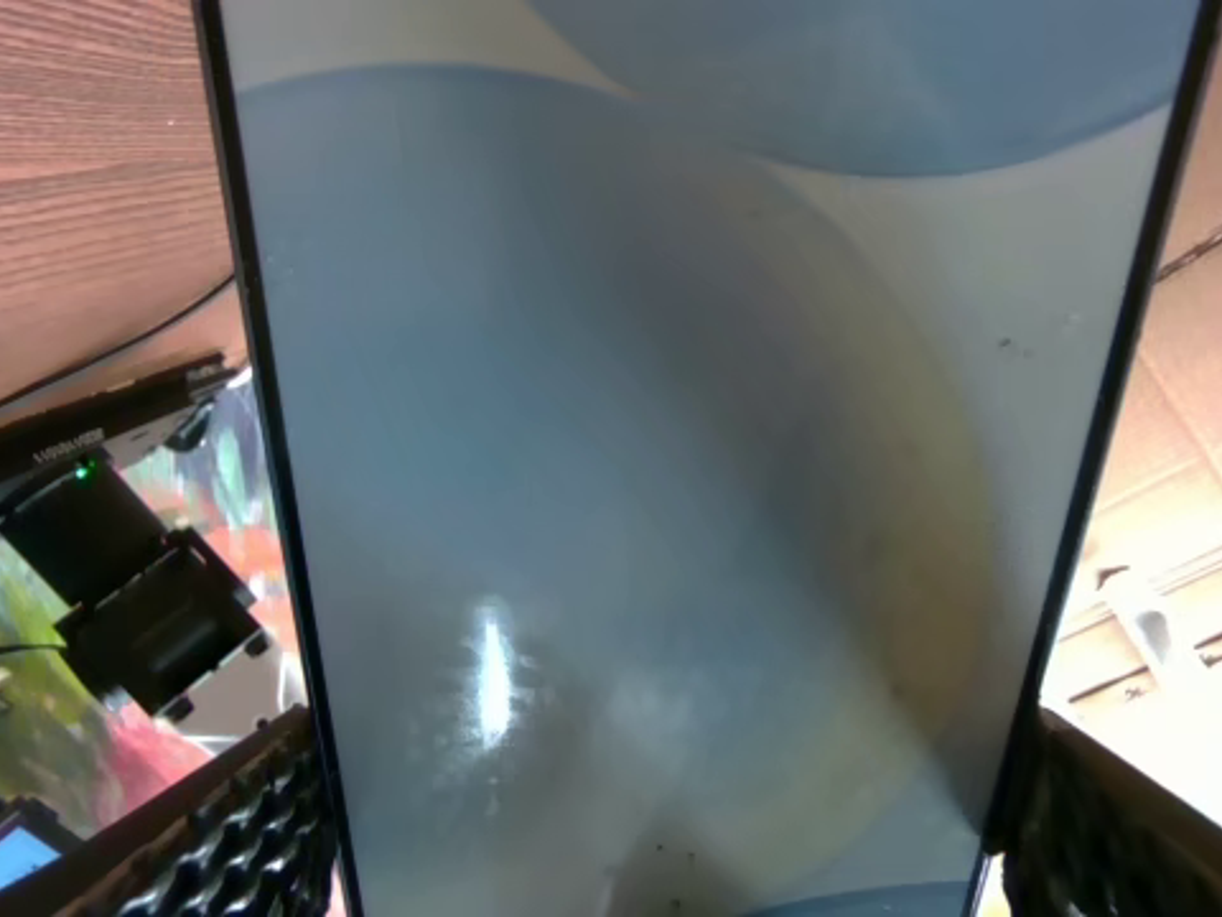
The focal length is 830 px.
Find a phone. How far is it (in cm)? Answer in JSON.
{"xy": [696, 258], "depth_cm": 6.9}
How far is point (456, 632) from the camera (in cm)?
8.2
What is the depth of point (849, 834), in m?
0.091
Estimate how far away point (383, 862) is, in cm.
9.0
